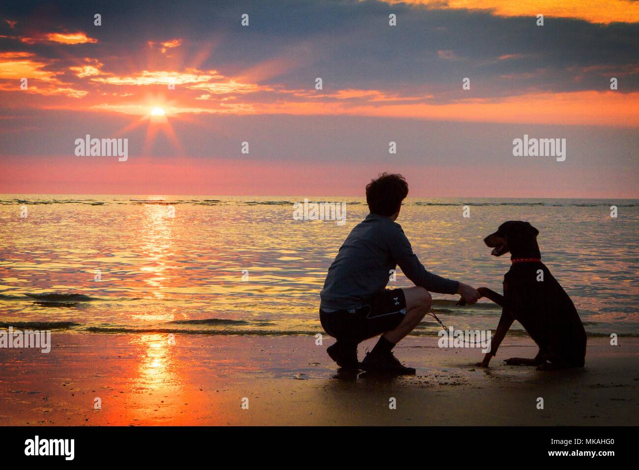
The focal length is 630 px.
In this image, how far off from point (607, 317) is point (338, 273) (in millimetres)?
5577

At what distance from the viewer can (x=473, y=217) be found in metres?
46.7

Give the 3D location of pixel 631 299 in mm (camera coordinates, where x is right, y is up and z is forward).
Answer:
(5026, -1042, 10164)

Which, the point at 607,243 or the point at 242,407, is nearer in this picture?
the point at 242,407

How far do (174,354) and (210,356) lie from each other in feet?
1.18

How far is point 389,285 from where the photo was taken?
1177cm

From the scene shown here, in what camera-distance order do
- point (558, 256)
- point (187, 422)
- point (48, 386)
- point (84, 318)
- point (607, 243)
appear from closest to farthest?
1. point (187, 422)
2. point (48, 386)
3. point (84, 318)
4. point (558, 256)
5. point (607, 243)

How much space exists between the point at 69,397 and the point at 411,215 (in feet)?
145

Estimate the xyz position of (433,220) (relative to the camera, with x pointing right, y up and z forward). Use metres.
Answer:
(7.08, 0.87, 39.22)

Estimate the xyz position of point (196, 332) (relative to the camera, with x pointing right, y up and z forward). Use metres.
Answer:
(-1.45, -1.15, 7.42)

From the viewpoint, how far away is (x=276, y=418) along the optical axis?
3.83 metres

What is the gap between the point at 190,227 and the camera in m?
31.1

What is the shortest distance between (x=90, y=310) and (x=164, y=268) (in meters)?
5.05

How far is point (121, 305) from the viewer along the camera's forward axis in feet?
30.8

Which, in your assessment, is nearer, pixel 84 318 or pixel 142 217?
pixel 84 318

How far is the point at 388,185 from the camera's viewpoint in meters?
4.96

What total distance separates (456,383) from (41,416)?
9.46ft

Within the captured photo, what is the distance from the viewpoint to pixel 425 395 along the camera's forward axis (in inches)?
173

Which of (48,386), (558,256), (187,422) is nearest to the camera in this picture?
(187,422)

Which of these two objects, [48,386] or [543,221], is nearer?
[48,386]

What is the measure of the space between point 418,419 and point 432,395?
63 cm

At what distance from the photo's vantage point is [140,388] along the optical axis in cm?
454

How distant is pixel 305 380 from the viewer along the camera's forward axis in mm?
4859
